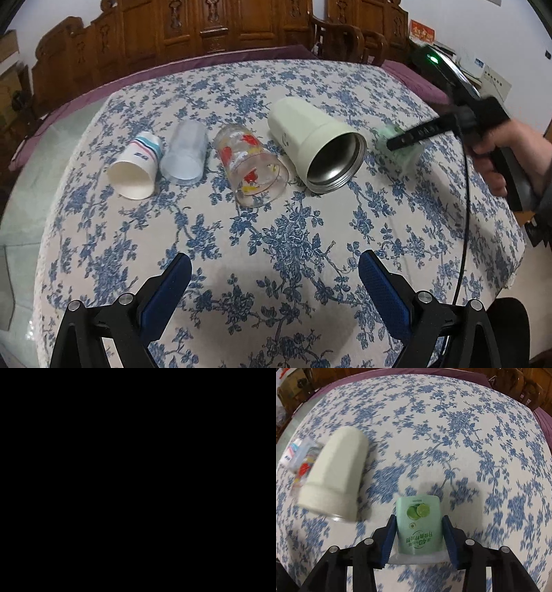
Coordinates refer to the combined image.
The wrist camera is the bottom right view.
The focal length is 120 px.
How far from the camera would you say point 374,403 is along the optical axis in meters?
0.283

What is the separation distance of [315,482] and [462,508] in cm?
19.6

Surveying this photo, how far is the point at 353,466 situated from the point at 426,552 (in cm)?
13.3

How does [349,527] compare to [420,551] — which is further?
[349,527]

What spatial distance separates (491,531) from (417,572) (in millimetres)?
128

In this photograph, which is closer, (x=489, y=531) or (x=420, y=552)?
(x=420, y=552)

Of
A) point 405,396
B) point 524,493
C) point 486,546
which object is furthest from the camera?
point 405,396

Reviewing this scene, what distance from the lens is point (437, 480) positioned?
18.4 centimetres

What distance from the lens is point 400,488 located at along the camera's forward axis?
18.5 cm

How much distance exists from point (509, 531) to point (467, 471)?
12.6cm

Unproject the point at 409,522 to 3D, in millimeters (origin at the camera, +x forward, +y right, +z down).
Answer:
(102, -4, 36)

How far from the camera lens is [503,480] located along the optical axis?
17.5 centimetres

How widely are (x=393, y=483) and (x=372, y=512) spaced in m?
0.055

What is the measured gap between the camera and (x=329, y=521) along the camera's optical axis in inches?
6.80

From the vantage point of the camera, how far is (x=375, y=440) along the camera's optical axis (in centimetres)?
22.5

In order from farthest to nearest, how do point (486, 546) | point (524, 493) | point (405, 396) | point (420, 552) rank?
point (405, 396) → point (524, 493) → point (486, 546) → point (420, 552)

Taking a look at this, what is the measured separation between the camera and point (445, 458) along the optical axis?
0.198 metres

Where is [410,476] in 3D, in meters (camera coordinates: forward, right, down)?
(0.190, -0.005, -0.005)

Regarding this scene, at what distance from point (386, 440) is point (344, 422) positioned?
0.541 ft

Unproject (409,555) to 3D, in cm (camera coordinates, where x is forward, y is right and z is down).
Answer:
(9.4, -0.4, 6.6)

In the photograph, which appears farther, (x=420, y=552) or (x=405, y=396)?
(x=405, y=396)

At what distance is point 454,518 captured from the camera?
0.161 meters

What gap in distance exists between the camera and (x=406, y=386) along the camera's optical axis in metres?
0.309
